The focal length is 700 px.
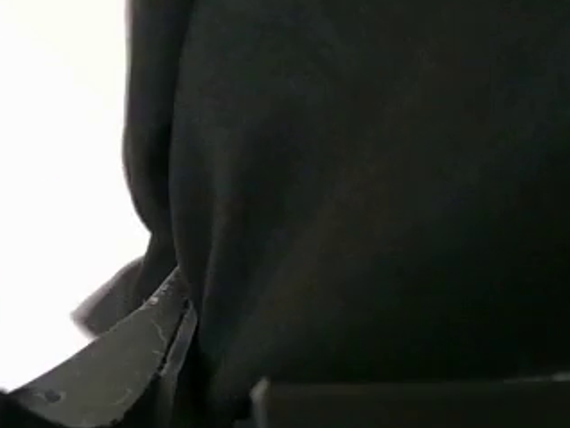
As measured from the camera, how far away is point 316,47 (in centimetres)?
12.2

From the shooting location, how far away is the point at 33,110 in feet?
1.355

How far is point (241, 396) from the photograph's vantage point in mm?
93

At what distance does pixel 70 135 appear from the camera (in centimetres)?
41.9

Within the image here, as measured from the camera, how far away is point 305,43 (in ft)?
0.402

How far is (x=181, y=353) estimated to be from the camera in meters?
0.093

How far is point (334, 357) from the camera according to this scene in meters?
0.089

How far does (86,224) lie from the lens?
396mm

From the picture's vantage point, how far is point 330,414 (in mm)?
37
